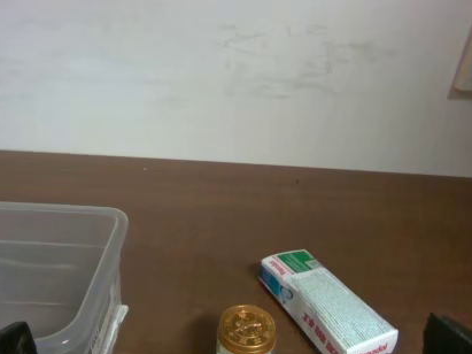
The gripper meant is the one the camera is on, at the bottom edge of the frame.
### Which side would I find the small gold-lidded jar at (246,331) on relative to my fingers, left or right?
Right.

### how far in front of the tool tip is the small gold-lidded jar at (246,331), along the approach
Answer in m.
0.120 metres.

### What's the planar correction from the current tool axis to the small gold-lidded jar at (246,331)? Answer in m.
Right 0.021 metres / down 0.108 metres.

